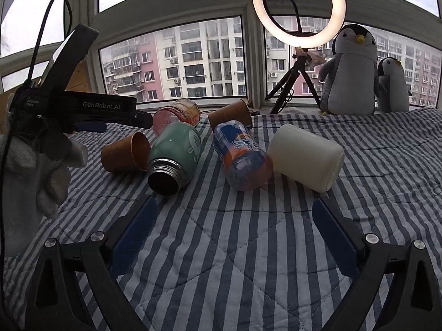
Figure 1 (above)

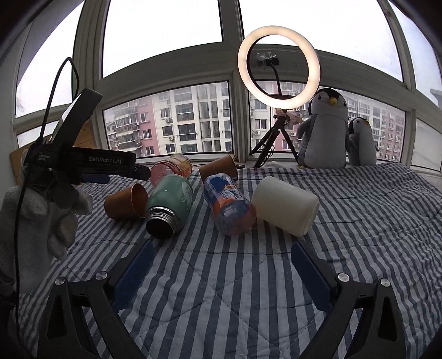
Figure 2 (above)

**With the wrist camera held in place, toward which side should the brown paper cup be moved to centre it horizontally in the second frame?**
right

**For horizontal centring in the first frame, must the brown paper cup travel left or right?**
right

